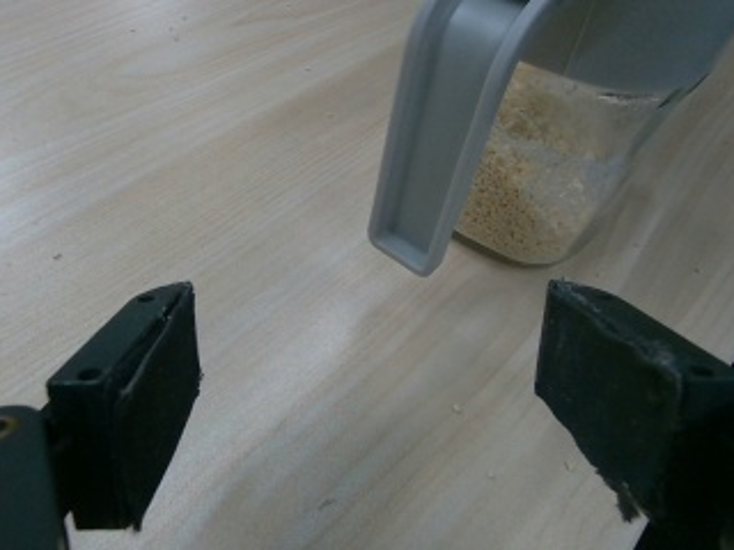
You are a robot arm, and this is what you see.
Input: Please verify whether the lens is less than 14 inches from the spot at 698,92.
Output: yes
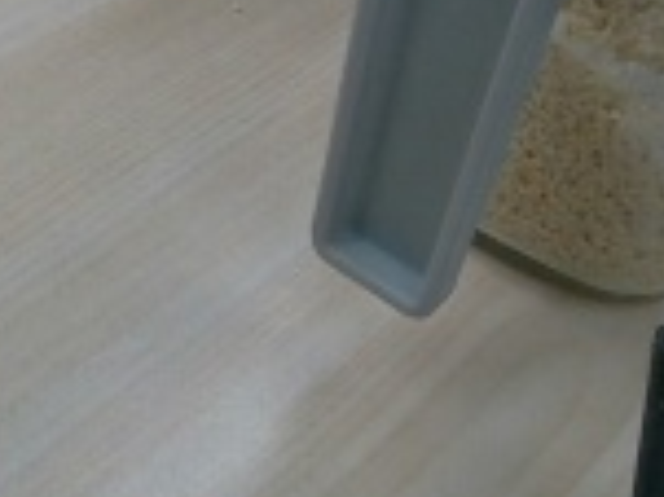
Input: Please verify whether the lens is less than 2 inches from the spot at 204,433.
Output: no
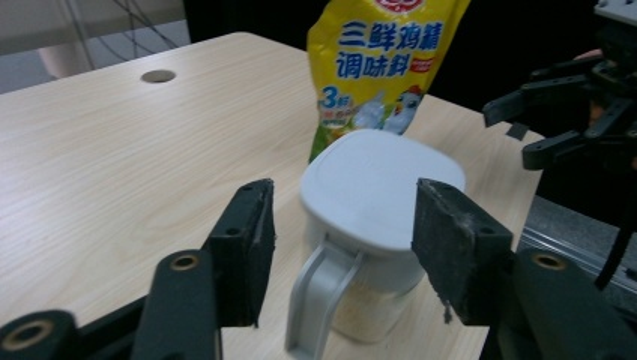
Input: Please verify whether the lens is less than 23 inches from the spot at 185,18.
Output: no
